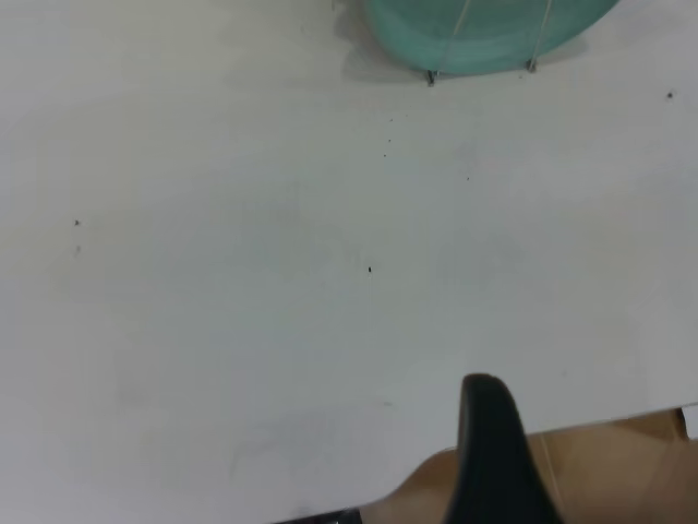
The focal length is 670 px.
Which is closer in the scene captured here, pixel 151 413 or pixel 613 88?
pixel 151 413

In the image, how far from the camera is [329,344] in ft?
1.522

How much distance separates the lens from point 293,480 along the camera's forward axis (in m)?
0.434

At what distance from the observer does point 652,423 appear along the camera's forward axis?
46.8 centimetres

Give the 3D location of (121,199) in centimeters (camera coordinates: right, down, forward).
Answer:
(-17.3, -5.2, 49.6)

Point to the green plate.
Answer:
(480, 38)

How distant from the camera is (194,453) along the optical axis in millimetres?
438

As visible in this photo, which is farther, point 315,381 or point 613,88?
point 613,88

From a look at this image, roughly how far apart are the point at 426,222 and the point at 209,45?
22.9cm

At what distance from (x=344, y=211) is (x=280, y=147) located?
7.2 cm

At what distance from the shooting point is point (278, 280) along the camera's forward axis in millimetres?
479

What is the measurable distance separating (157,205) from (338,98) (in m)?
0.163

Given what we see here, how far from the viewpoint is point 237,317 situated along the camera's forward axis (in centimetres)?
46.9

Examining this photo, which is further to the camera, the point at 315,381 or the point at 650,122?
the point at 650,122

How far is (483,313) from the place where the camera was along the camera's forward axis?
474 millimetres

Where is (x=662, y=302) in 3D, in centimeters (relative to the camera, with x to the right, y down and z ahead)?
(21.8, 2.4, 48.1)

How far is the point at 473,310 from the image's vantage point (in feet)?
1.558

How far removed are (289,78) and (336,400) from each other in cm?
25.9
